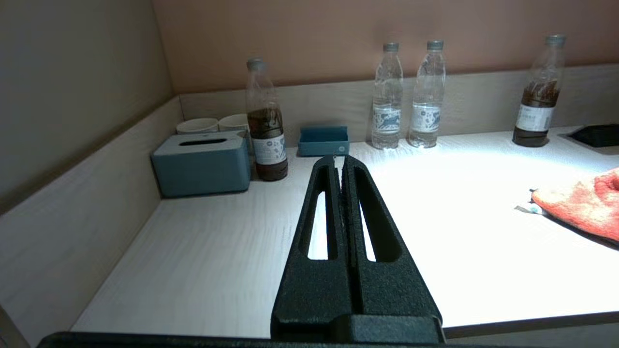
whats closer to the camera the printed label seen at column 534, row 116 or the teal box seen at column 200, row 161
The teal box

What depth would a depth sensor at the camera report for the orange terry cloth seen at column 583, row 204?
16.7 in

How wide is the teal box seen at column 200, row 161, so I know how far to open the claw?
6.6 in

